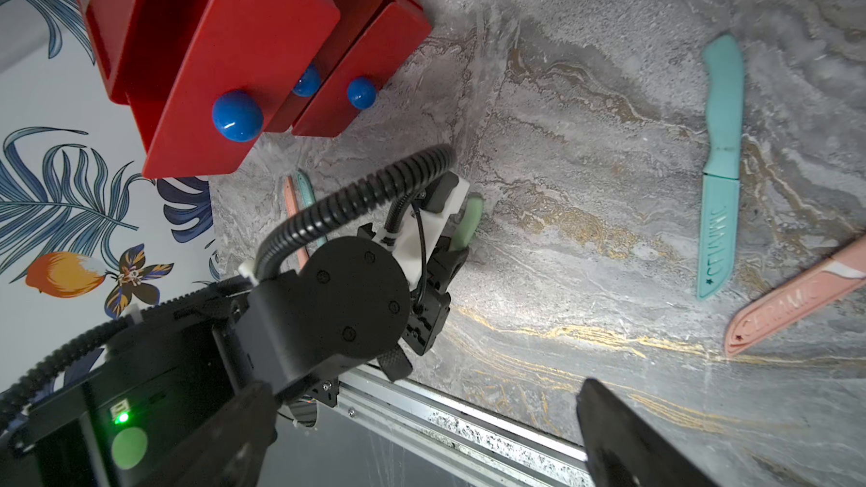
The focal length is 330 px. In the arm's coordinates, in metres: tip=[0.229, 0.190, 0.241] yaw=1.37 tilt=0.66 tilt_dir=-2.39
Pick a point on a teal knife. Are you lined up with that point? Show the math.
Teal knife: pixel (720, 54)
Going straight down, the gripper lands at: (570, 253)
Offset right in the picture ~ 0.091 m
Offset up in the picture ~ 0.141 m
Picture right, in the arm's axes = (cos(yaw), sin(yaw)) = (cos(1.37), sin(1.37)) = (0.199, 0.980)
Picture up, in the arm's axes = (-sin(yaw), cos(yaw)) = (-0.980, 0.199)
Move = offset right * picture right + offset up * picture up = 0.091 * (0.199, 0.980) + 0.141 * (-0.980, 0.199) = (-0.120, 0.117) m
Target = tip + move = (0.229, 0.190) + (-0.120, 0.117) = (0.109, 0.307) m
Distance to move = sqrt((-0.120)**2 + 0.117**2) = 0.168 m
Lined up (within 0.02 m)? 0.168 >= 0.02, so no
